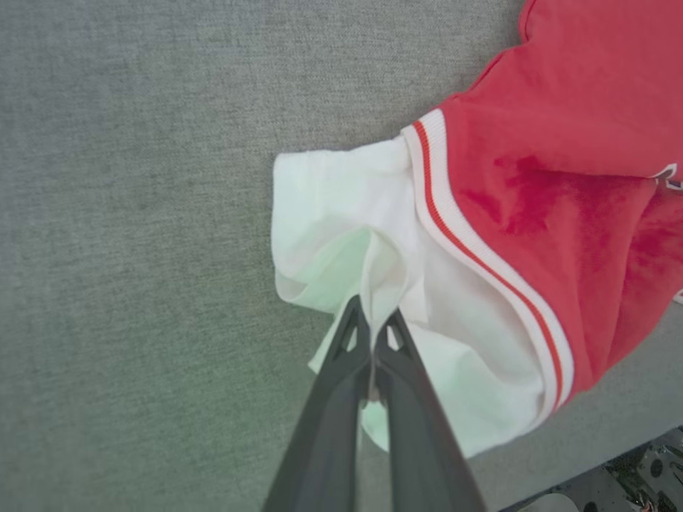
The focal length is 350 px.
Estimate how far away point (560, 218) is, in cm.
15.3
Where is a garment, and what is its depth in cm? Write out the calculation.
Position in the image: (618, 187)
Opposite edges: (489, 64), (643, 337)
Span in pixels = sqrt((643 - 489)^2 + (337 - 64)^2) = 313 px
Actual span: about 14.7 cm
Distance = focal length * actual span / span in pixels = 350 * 14.7 / 313 = 16.4 cm
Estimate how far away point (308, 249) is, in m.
0.128
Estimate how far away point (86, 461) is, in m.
0.118
